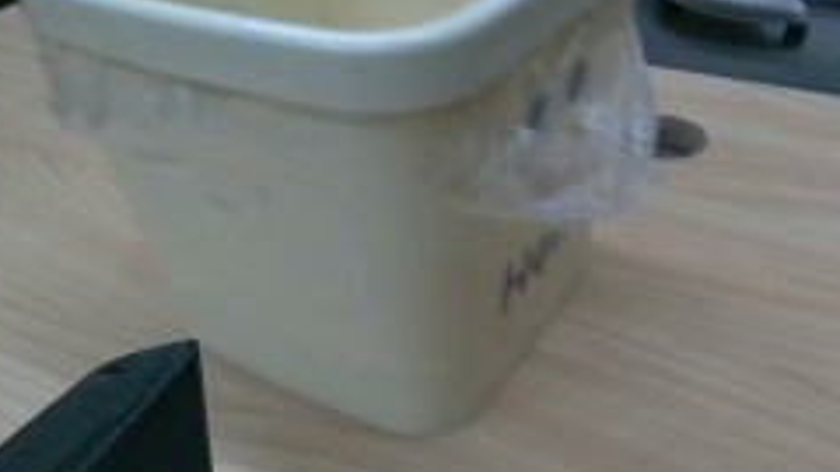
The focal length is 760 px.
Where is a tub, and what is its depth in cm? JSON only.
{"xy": [337, 169], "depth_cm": 19.4}
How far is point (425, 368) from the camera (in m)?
0.25
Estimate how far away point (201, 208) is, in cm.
23.8
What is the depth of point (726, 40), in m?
1.86
